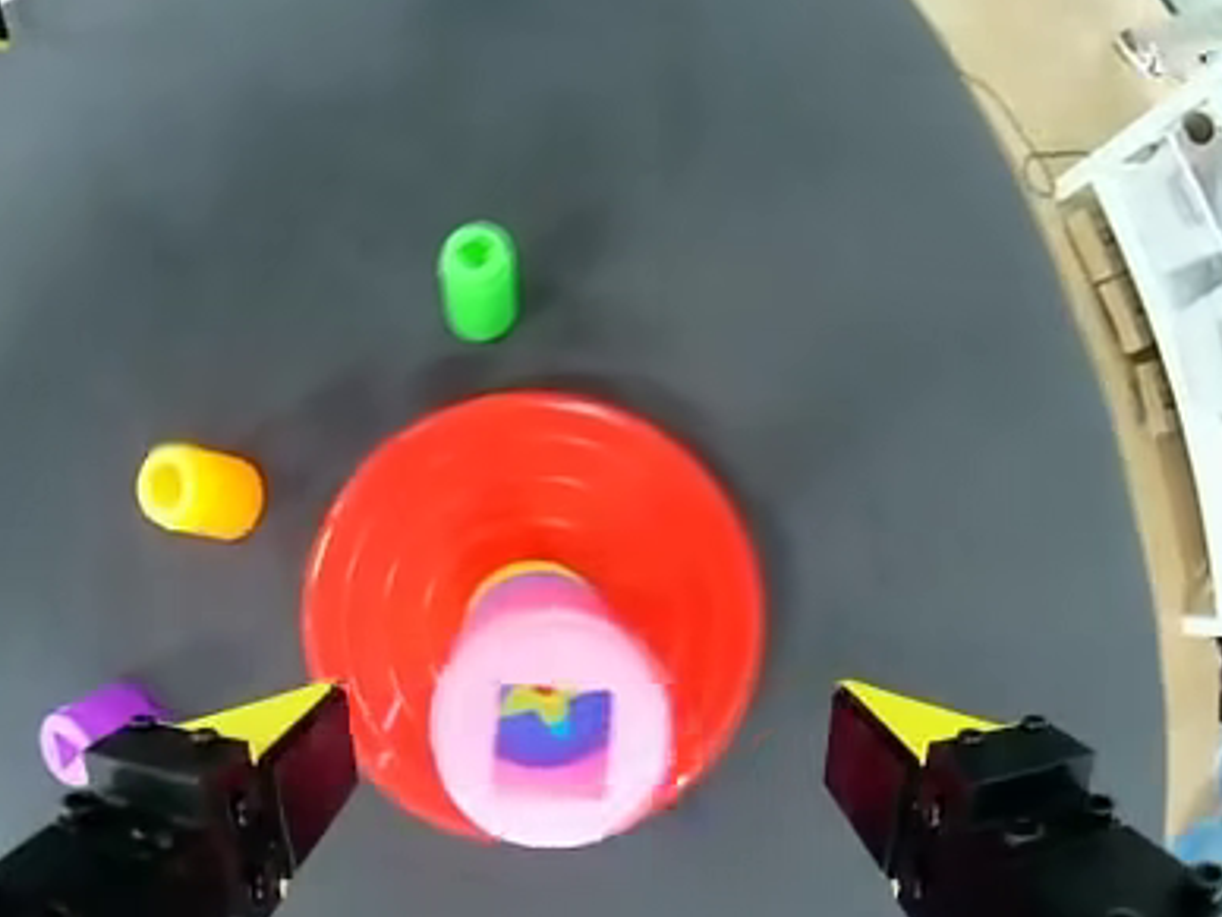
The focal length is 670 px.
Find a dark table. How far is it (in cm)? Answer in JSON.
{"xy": [685, 105], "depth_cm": 29.0}
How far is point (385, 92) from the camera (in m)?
0.273
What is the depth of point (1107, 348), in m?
1.190
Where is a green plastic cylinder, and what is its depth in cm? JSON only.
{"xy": [477, 282], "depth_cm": 21.4}
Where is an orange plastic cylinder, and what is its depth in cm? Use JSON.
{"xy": [206, 490], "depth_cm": 19.6}
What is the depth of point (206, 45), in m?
0.266
